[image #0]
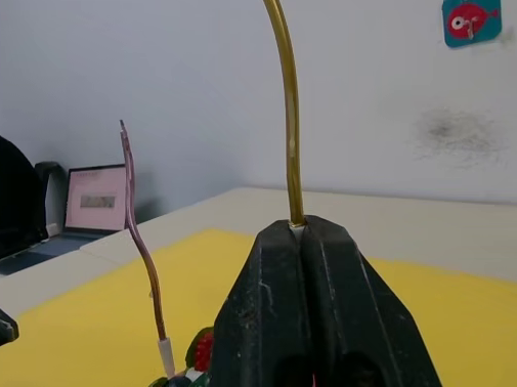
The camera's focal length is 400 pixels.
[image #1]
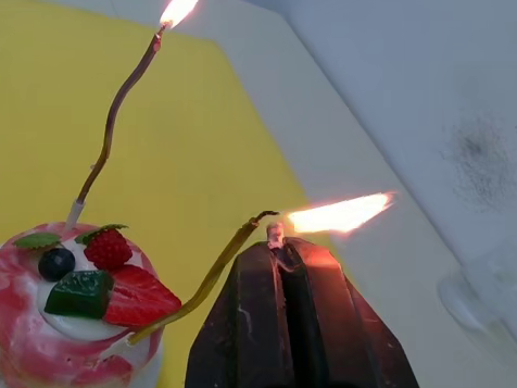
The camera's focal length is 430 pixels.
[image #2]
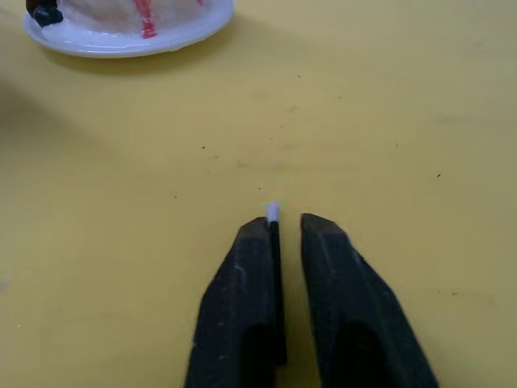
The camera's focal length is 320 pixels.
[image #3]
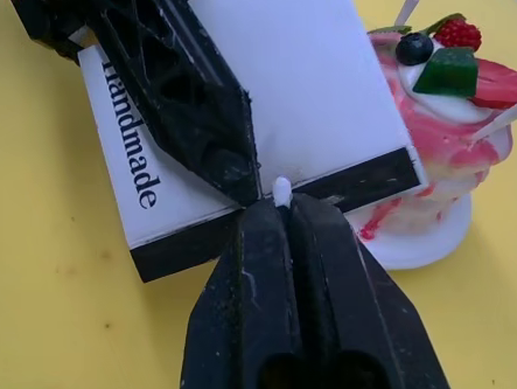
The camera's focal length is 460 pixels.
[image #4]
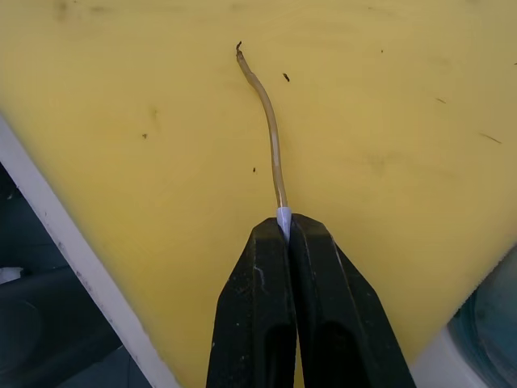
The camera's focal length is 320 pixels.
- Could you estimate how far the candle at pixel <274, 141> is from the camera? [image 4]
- 12.9 cm.
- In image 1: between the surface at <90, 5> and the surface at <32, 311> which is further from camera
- The surface at <90, 5> is farther.
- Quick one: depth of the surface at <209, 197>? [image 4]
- 12.2 cm, roughly.
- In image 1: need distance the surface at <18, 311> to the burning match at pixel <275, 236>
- About 12.9 cm, straight-line.
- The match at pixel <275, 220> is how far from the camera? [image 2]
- 10.7 cm or so.
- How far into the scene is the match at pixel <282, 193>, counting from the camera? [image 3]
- Estimated at 9.6 cm.
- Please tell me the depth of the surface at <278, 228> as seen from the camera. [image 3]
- 8.0 cm or so.
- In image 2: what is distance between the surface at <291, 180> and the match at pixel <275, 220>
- Around 2.5 cm, point to point.
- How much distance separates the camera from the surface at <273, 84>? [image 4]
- Roughly 14.2 cm from the viewpoint.
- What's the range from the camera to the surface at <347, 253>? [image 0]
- Roughly 7.4 cm.
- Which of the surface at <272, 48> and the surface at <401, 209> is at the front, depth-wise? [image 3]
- The surface at <272, 48>.
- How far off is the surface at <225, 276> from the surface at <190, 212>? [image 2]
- The distance is about 4.8 cm.
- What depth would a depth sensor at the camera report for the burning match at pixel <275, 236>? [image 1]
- Depth: 9.1 cm.
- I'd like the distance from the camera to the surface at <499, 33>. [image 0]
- I'd say 52.7 cm.
